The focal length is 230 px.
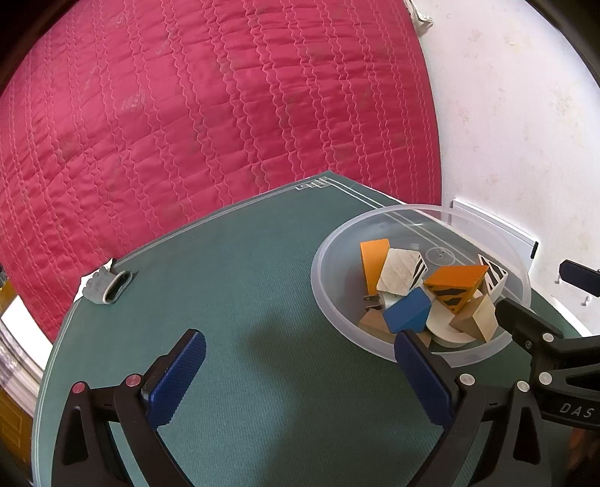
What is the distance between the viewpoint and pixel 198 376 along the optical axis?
188mm

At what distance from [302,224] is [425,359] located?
316 millimetres

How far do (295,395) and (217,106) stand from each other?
0.570 meters

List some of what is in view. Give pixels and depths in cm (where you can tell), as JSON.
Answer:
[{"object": "clear plastic bowl", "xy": [521, 300]}, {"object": "blue wedge", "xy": [408, 311], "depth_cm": 15.6}, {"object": "plain wood block", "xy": [476, 318], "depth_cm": 12.6}, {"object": "green mat", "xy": [243, 285], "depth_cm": 28.4}, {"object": "quilted red bedspread", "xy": [206, 105], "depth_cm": 41.1}, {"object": "orange block", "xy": [372, 262], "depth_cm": 21.8}]

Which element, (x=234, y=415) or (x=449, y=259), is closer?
(x=234, y=415)

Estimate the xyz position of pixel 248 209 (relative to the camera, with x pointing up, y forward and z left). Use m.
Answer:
(0.117, 0.485, 0.116)

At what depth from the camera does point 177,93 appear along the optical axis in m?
0.368

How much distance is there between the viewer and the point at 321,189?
1.590ft

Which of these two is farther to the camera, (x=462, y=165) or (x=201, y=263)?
(x=462, y=165)

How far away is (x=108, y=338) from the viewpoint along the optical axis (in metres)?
0.251

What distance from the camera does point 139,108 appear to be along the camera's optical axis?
347 millimetres

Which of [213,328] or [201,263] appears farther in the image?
[201,263]

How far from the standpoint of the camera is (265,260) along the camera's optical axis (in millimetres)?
316

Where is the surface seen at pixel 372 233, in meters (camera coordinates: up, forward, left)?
(0.038, 0.282, -0.090)

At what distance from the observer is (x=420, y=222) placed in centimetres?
28.6

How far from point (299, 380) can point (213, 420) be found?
82mm

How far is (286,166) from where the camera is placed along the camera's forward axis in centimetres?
55.7

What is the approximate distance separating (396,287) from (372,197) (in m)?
0.265
